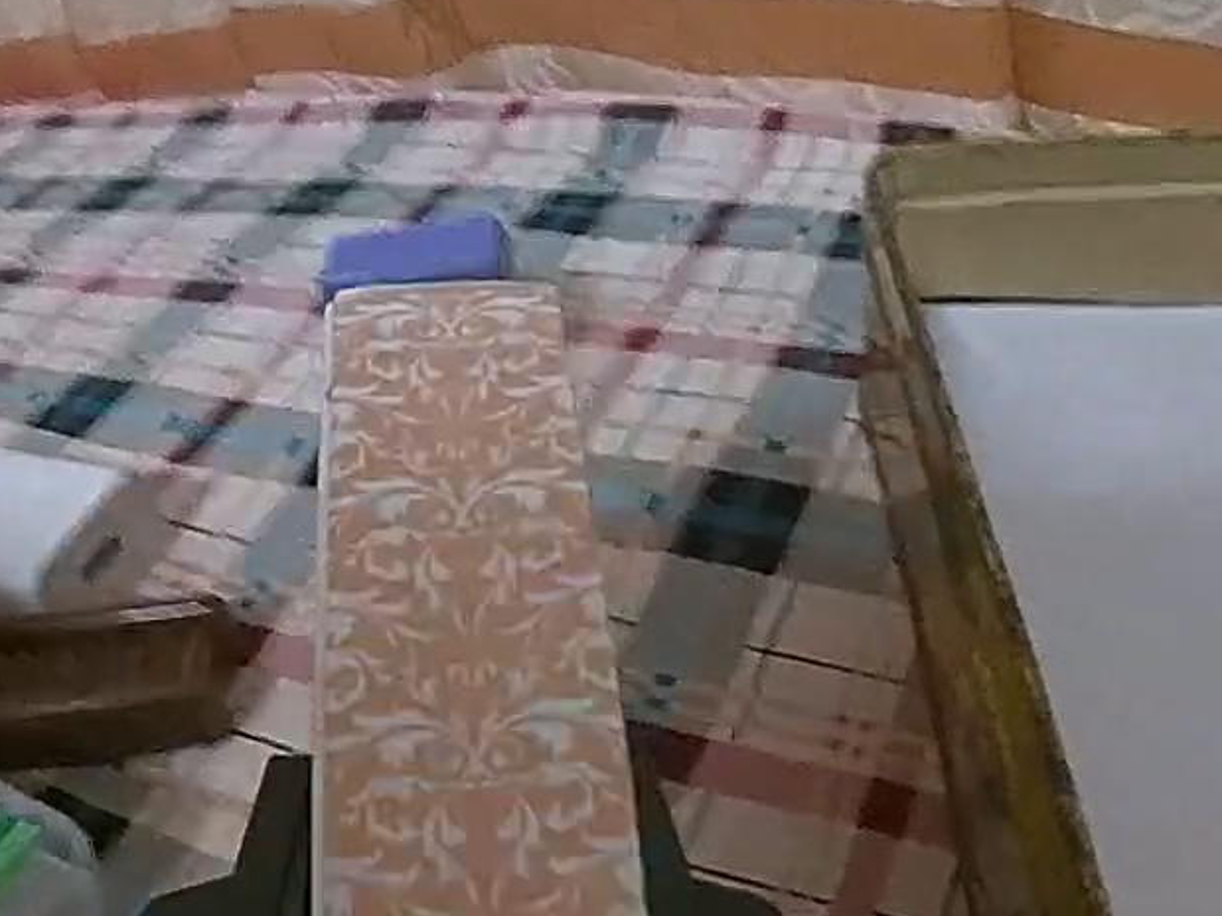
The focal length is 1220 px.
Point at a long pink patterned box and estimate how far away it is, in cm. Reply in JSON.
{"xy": [472, 763], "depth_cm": 9.1}
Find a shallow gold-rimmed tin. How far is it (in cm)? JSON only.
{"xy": [1175, 220], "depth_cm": 22.0}
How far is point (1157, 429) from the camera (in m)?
0.21
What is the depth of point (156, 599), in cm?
21.8
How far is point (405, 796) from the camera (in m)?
0.09
